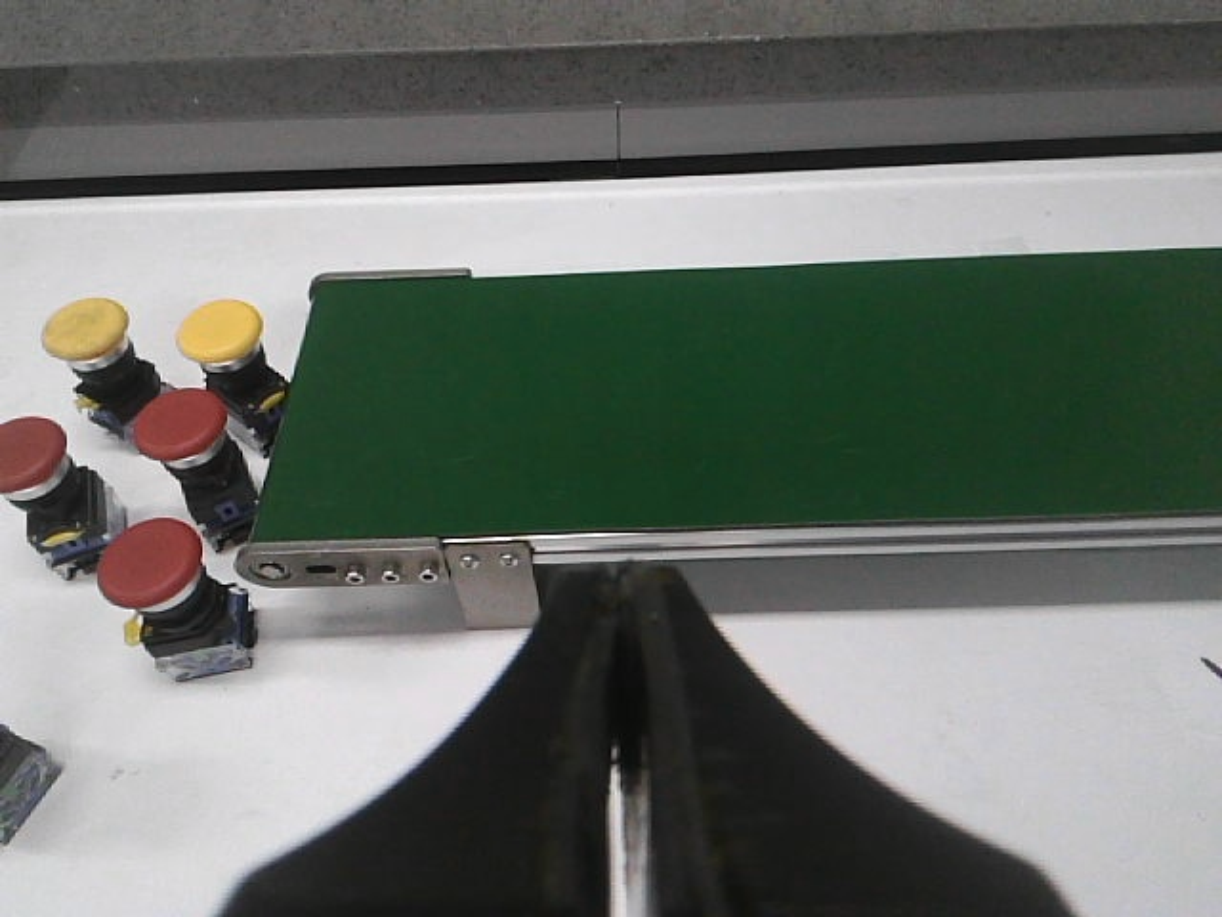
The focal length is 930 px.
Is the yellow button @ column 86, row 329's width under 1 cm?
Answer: no
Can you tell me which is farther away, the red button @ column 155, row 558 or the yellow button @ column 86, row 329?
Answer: the yellow button
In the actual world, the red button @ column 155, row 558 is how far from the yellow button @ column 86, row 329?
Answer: 5.5 in
